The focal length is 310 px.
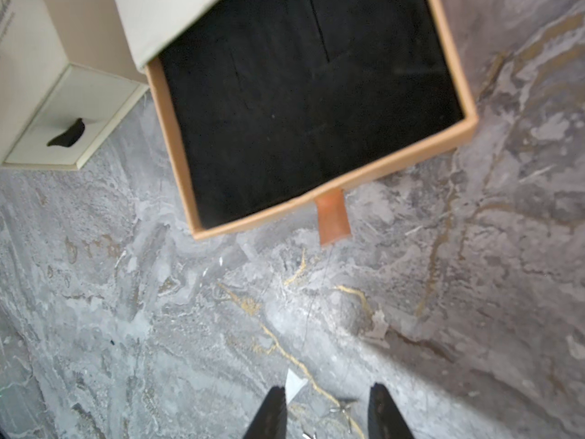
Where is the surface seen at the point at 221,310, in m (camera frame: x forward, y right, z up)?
(0.152, -0.033, -0.041)

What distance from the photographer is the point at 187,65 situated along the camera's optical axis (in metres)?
0.110

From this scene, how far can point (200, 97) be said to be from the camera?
0.109m

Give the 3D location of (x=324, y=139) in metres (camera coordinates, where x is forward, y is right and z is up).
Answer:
(0.088, 0.010, 0.021)

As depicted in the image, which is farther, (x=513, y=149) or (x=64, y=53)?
(x=64, y=53)

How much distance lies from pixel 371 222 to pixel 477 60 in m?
0.057

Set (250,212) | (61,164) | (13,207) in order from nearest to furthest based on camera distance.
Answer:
1. (250,212)
2. (61,164)
3. (13,207)

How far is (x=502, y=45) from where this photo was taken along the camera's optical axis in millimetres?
83

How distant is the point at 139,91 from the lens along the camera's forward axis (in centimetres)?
16.4

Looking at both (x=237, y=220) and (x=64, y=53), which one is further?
(x=64, y=53)

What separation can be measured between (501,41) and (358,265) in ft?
0.260

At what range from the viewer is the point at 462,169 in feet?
0.301

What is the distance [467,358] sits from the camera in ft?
0.313

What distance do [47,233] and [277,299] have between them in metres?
0.185

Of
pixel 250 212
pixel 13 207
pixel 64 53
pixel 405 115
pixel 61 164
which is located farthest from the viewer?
pixel 13 207

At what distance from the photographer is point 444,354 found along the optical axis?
0.099 meters

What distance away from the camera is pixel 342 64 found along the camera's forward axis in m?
0.085

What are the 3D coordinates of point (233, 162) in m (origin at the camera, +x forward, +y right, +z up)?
(0.103, -0.019, 0.017)

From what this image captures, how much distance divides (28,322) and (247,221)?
0.260 meters

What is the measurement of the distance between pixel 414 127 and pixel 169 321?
15.5 centimetres

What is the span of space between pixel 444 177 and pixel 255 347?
106 mm

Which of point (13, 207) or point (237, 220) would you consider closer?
point (237, 220)

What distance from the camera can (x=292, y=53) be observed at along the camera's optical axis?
93 mm
